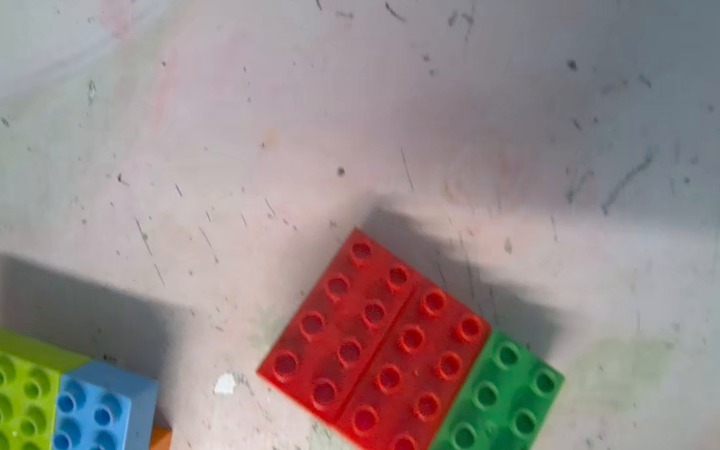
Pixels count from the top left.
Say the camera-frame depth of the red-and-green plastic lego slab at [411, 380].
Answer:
approximately 15.8 cm
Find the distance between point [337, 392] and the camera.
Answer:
approximately 14.9 cm
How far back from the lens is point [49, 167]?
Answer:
approximately 21.8 cm
